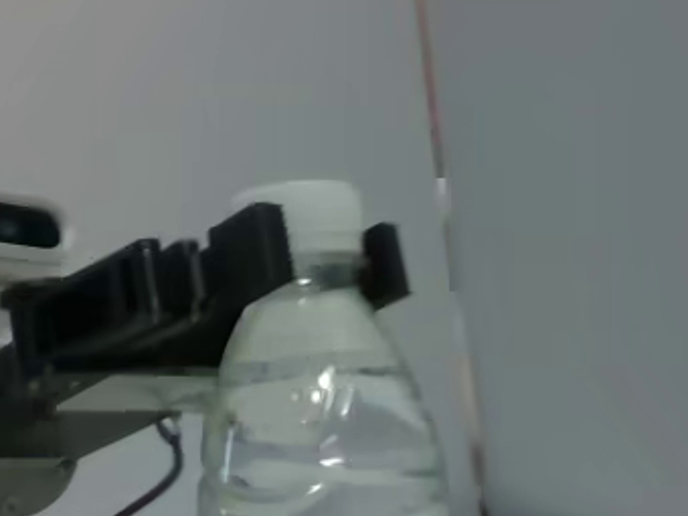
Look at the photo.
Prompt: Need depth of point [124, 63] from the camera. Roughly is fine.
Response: 84 centimeters

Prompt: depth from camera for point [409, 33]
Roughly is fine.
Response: 94 centimeters

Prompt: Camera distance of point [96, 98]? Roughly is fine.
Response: 83 centimeters

